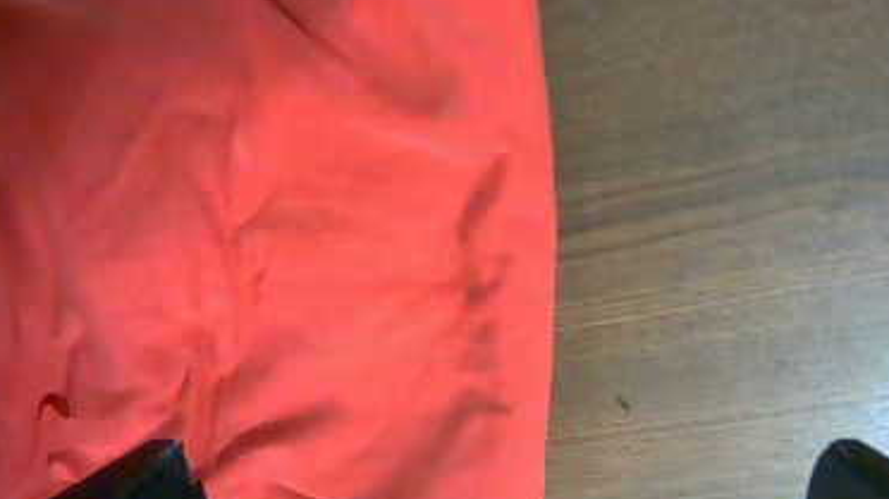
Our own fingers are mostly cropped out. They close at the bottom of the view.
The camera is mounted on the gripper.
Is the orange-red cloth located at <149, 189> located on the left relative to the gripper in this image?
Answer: yes
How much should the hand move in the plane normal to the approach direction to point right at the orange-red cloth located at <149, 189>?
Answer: 0.135 metres to the left / 0.049 metres down
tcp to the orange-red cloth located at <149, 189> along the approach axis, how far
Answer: 0.198 metres
